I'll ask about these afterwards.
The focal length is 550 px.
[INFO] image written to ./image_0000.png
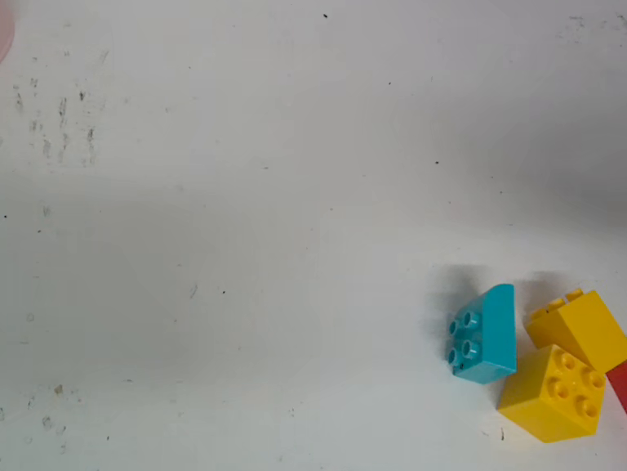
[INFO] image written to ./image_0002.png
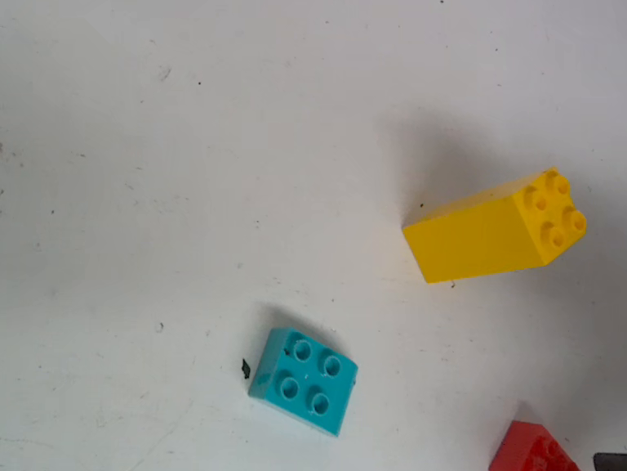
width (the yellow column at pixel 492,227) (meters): 0.037
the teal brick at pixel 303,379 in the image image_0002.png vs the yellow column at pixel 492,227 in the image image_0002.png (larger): yellow column
